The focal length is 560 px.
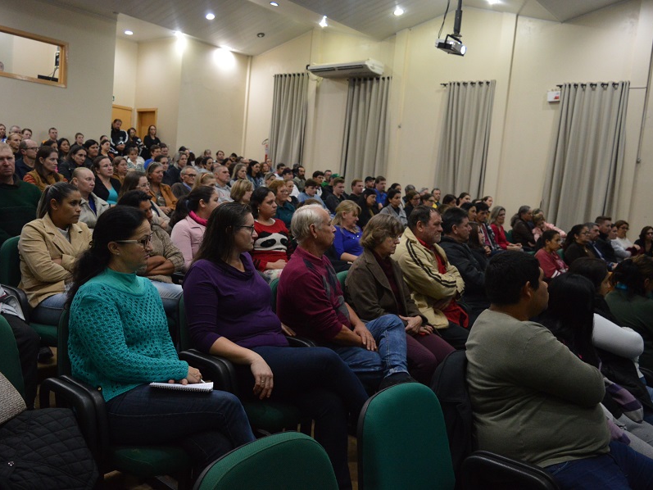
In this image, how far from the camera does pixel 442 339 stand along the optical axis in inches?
116

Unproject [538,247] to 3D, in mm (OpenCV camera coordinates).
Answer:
(2149, 21, 5706)

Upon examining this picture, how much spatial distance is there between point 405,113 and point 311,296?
9017 millimetres

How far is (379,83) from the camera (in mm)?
11072

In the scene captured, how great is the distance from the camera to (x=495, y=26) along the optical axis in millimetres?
9551

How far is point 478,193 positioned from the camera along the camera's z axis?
987 centimetres

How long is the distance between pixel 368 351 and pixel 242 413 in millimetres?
903

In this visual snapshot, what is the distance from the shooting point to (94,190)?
464 cm

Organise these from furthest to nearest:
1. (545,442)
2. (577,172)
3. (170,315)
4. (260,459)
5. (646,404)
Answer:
(577,172) > (170,315) > (646,404) > (545,442) > (260,459)

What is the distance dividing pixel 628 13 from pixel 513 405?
337 inches

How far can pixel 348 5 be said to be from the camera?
30.9 ft

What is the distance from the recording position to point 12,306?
2324 mm

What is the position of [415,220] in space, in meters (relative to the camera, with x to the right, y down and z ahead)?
(0.53, -0.15, 3.30)

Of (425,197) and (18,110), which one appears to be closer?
(425,197)

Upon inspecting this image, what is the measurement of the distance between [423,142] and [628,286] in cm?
794

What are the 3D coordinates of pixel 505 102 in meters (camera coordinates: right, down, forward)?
(3.05, -2.43, 9.55)

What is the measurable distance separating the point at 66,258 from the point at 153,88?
1063 cm

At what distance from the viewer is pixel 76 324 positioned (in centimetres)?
169

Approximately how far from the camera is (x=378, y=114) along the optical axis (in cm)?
1111

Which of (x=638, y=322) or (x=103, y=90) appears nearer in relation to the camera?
(x=638, y=322)

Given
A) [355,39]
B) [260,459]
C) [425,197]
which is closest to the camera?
[260,459]

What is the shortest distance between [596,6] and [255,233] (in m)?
7.76

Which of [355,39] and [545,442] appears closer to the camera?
[545,442]
